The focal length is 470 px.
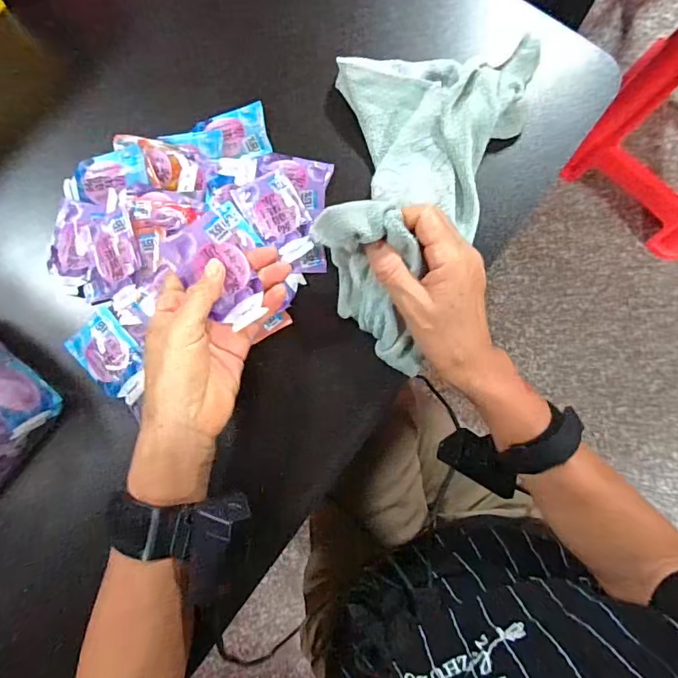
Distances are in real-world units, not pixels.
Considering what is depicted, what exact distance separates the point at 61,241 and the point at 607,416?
3.687ft

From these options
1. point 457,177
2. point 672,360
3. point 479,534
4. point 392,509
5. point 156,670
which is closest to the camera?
point 156,670

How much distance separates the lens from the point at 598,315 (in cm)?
111.5

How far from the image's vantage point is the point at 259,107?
41.2 cm

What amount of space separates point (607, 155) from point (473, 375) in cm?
98.1

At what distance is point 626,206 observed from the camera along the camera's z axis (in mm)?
1166

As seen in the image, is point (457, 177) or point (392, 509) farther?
point (392, 509)

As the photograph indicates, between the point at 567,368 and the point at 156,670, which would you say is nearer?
the point at 156,670

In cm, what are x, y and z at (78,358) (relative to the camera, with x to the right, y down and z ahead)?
(-21.1, 1.6, 38.5)

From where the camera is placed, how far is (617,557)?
0.340 metres

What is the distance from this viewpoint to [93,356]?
38.2 centimetres

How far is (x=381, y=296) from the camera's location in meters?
0.342

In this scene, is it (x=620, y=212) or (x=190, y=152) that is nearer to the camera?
(x=190, y=152)

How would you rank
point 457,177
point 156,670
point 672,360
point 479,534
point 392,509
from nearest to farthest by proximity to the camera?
point 156,670, point 457,177, point 479,534, point 392,509, point 672,360

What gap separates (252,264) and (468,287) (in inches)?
6.01

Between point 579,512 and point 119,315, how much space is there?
39.2 cm

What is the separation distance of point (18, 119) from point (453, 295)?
472mm

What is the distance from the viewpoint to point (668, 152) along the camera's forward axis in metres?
1.181

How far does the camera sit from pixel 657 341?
1101 mm

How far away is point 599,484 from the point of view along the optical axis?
340mm

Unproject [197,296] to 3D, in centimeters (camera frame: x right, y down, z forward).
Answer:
(-9.3, -2.8, 31.4)

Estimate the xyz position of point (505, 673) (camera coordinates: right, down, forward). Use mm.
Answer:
(92, 186, 252)

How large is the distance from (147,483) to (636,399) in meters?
1.133
